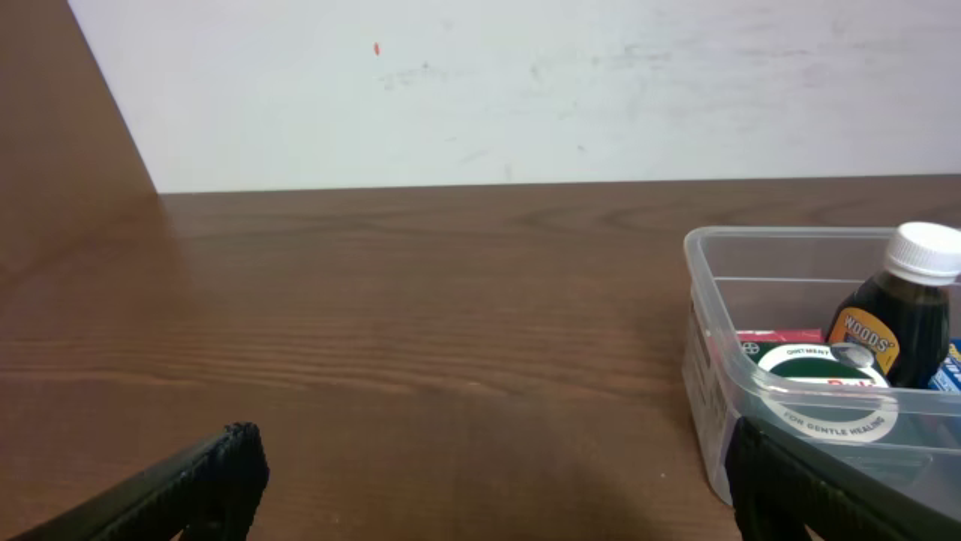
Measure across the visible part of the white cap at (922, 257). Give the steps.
Physical span ≈ 3.1 cm
Endpoints: (922, 223), (922, 284)
Span in the image = 284 - 223 = 61 px
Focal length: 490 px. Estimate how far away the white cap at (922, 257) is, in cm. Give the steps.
Distance from the camera = focal length × physical span / span in the image = 490 × 3.1 / 61 = 24.9 cm
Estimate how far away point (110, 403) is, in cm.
34.3
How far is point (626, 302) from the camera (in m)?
0.397
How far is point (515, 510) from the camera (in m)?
0.255
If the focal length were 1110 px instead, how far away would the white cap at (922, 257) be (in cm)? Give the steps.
Distance from the camera = focal length × physical span / span in the image = 1110 × 3.1 / 61 = 56.4 cm
